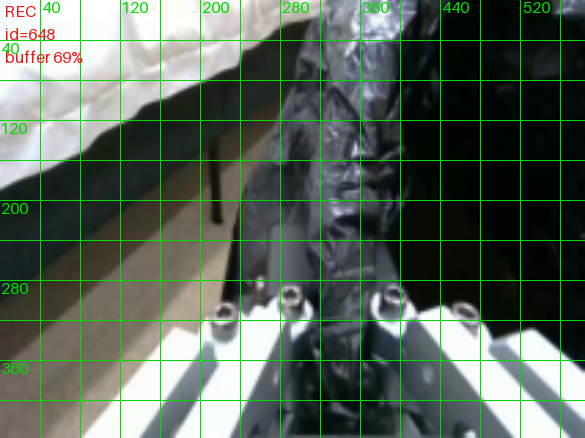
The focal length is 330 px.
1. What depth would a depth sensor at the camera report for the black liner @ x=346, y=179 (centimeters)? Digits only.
10.8
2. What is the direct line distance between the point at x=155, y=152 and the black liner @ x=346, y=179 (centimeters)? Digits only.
49.2
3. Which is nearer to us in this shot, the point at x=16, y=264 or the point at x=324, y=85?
point at x=324, y=85
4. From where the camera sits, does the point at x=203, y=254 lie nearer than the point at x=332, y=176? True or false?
false
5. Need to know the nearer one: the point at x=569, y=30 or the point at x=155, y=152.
point at x=569, y=30
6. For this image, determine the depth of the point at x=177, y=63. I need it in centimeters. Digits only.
48.2
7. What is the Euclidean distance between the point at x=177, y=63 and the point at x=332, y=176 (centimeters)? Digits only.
44.4
